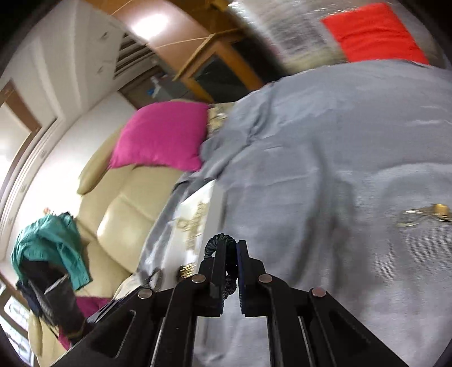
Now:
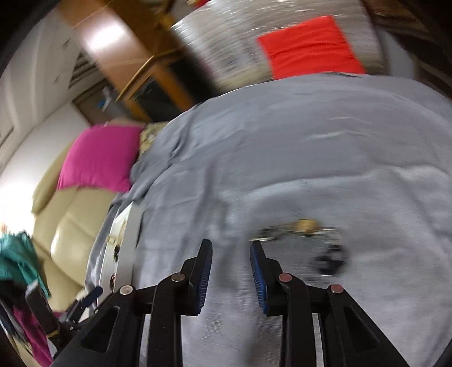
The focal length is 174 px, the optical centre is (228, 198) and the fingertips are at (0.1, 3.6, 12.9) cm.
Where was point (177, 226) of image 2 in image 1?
[286, 209]
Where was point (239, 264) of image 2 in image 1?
[383, 255]
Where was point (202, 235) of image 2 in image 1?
[331, 219]
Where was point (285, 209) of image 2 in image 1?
[417, 192]
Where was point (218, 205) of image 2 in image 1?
[340, 185]
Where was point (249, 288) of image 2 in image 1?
[397, 281]
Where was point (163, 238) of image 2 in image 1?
[265, 223]
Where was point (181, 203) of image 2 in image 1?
[284, 182]
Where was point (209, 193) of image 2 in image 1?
[325, 171]
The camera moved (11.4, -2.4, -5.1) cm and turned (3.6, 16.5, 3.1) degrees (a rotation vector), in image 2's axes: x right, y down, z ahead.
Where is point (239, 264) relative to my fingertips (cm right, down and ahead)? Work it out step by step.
In image 1: (383, 255)
Lens distortion: too large to triangulate
Estimated depth ≈ 21.3 cm
Right of the camera ≈ 1.5 cm
Down from the camera ≈ 8.5 cm
From the fingertips = (right, down, depth) - fingertips = (1.5, 8.5, 21.3) - (0.1, 3.6, 12.9) = (1.4, 4.9, 8.4) cm
Between the fingers? no
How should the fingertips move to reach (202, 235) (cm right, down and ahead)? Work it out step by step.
In image 1: (331, 219)
Lens distortion: too large to triangulate
Estimated depth ≈ 27.4 cm
Right of the camera = (x - centre x) · depth / focal length = (202 - 228) · 27.4 / 174 = -4.1 cm
Down from the camera = (y - centre y) · depth / focal length = (235 - 198) · 27.4 / 174 = 5.8 cm
From the fingertips = (right, down, depth) - fingertips = (-4.1, 5.8, 27.4) - (0.1, 3.6, 12.9) = (-4.2, 2.2, 14.5) cm
Between the fingers? no
